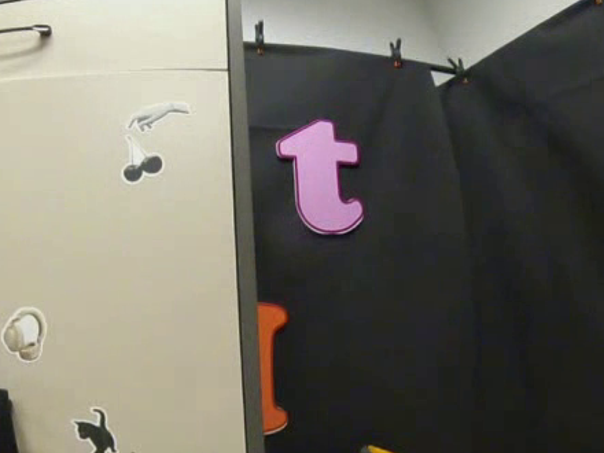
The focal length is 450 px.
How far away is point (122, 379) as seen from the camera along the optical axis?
13.43 inches

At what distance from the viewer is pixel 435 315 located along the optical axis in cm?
93.3

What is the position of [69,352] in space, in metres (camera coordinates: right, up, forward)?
(-0.204, -0.125, 0.332)

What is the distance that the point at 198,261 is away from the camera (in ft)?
1.266

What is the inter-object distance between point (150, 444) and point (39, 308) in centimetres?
17.5

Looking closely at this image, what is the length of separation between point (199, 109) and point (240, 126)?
47mm

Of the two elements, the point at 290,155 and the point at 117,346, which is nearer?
the point at 117,346

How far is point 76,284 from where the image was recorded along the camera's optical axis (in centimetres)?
34.8

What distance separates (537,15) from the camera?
1319 millimetres

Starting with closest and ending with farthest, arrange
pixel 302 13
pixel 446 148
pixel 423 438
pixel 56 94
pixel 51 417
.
pixel 51 417
pixel 56 94
pixel 423 438
pixel 446 148
pixel 302 13

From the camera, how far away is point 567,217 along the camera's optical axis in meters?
0.844

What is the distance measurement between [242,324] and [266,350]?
0.469 meters

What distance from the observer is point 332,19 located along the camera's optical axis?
175.2 centimetres

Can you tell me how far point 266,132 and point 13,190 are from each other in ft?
2.094

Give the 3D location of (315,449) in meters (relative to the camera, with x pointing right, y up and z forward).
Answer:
(0.040, -0.511, 0.787)

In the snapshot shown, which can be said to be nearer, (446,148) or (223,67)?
(223,67)

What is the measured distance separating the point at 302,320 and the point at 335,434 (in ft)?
0.926

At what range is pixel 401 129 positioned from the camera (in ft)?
3.490

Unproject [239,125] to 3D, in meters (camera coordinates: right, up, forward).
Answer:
(-0.061, 0.116, 0.429)

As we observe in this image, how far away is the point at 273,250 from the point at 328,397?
1.176 ft

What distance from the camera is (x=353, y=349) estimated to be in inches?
33.97

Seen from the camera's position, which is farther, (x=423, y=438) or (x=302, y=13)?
(x=302, y=13)

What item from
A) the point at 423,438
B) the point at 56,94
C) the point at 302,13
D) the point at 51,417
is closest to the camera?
the point at 51,417
